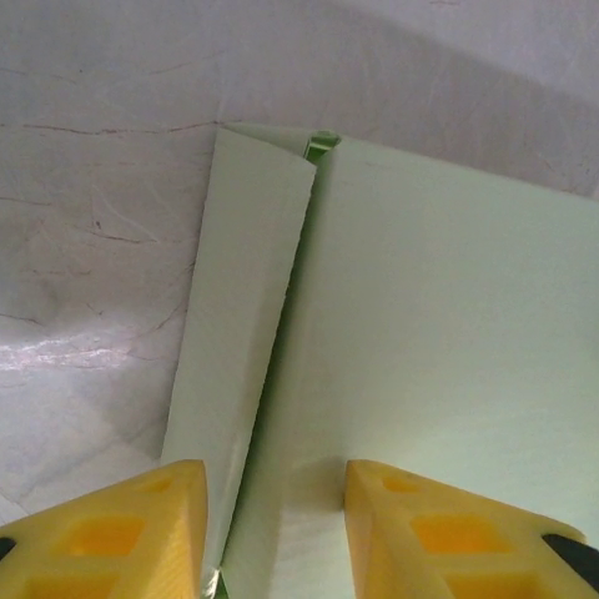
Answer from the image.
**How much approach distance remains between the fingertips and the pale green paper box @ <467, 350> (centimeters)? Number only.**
2.0

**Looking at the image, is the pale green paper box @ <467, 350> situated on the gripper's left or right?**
right

